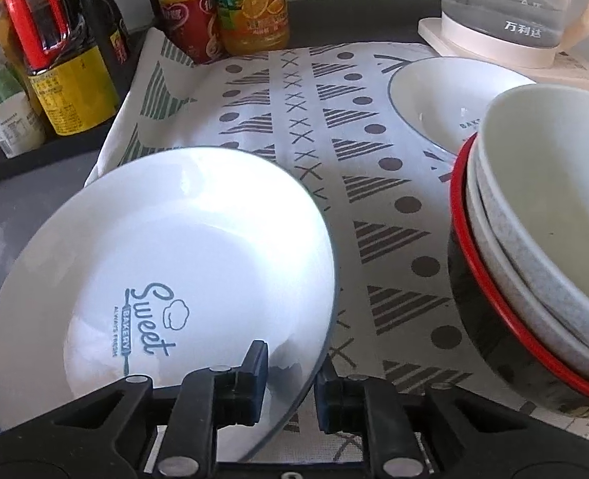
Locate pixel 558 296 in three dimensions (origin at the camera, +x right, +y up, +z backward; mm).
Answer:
(83, -16, -98)

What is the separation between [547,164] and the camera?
0.18 metres

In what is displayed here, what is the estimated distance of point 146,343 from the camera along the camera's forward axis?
0.18 metres

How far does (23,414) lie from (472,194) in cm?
22.8

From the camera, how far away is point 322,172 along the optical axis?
28.3 cm

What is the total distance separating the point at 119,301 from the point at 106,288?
13 mm

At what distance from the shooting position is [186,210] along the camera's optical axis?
21.0cm

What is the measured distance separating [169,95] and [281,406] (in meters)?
0.35

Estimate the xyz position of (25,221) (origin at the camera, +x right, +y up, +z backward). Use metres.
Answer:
(-0.256, 0.021, -0.301)

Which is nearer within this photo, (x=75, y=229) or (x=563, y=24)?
(x=75, y=229)

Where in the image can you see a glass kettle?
(521, 8)

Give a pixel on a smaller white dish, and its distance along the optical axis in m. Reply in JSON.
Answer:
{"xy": [439, 99], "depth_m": 0.322}

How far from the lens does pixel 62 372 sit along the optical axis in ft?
0.56

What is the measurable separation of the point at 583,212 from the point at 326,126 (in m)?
0.22

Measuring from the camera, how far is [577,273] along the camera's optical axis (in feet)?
0.57

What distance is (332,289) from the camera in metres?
0.14

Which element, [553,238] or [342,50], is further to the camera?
[342,50]

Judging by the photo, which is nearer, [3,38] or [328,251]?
[328,251]

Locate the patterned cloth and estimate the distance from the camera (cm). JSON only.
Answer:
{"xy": [331, 142], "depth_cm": 30.7}

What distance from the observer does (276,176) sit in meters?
0.18
